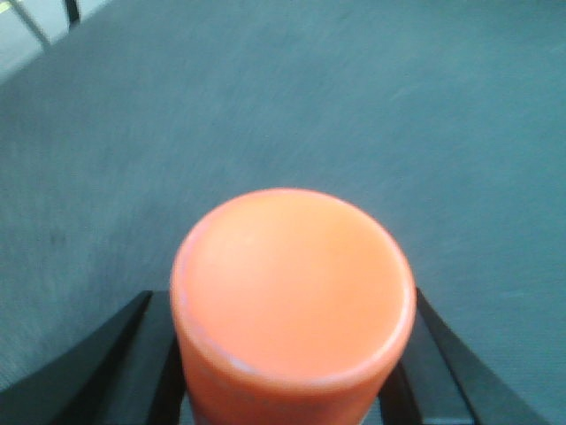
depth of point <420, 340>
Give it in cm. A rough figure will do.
8 cm.
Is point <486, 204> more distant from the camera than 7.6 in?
Yes.
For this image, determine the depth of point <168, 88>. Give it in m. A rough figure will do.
0.28 m.
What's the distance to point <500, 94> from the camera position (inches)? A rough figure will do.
12 in.
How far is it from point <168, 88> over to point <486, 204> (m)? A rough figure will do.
0.20 m.
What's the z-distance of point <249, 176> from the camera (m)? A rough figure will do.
0.24 m.
